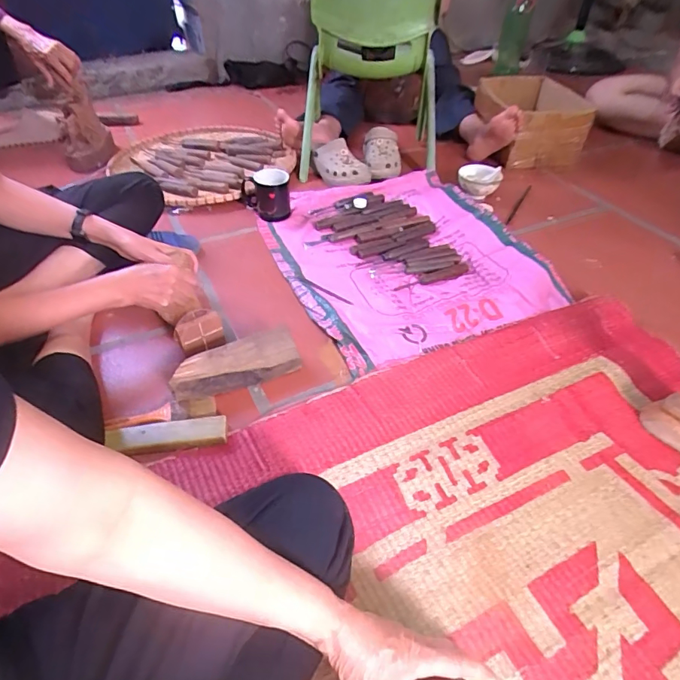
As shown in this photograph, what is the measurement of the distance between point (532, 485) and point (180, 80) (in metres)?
1.637

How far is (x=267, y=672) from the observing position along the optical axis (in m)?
0.374

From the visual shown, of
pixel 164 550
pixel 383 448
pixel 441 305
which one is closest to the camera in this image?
pixel 164 550

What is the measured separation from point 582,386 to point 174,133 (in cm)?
123.7

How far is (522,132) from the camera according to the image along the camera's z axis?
1181mm

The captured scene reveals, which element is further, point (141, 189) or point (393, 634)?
point (141, 189)

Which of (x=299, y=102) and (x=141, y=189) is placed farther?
(x=299, y=102)

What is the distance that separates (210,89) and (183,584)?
1738 mm

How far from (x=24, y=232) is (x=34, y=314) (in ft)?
0.768

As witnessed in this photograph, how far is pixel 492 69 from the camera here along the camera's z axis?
190.9 cm

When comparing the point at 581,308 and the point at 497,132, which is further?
the point at 497,132

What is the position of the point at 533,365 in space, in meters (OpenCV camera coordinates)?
(0.313, 0.042, 0.737)

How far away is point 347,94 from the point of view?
1426mm

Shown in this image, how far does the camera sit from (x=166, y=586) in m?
0.331

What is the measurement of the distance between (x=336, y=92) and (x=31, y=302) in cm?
118.0

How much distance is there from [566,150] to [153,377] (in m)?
1.157

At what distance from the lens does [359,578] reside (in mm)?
525

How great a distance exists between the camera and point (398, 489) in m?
0.601

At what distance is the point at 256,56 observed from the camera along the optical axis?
1.726m

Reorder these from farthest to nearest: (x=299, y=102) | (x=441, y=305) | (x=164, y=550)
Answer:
(x=299, y=102), (x=441, y=305), (x=164, y=550)

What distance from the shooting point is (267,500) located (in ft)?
1.485

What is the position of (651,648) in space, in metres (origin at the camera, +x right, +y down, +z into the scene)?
(0.326, 0.323, 0.476)

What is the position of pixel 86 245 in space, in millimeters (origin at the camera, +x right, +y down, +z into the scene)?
(-446, -166, 804)
